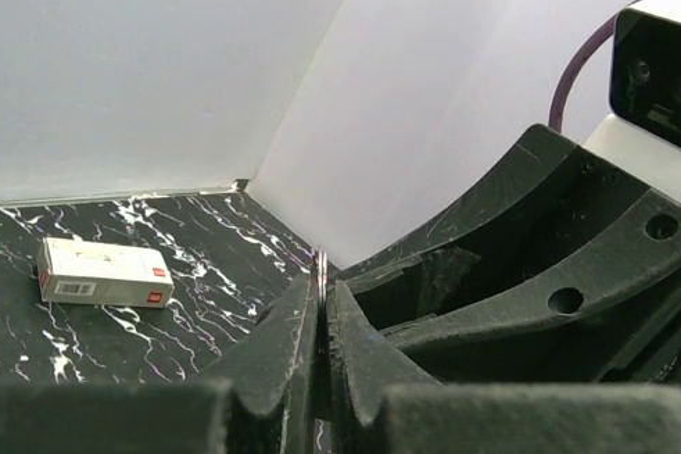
The camera depth at the white box near (79, 272) is 47.1 centimetres.
The span of the white box near (79, 272) from edge to edge is 5.5 centimetres.
The longest side of the white box near (79, 272) is approximately 11.4 centimetres.
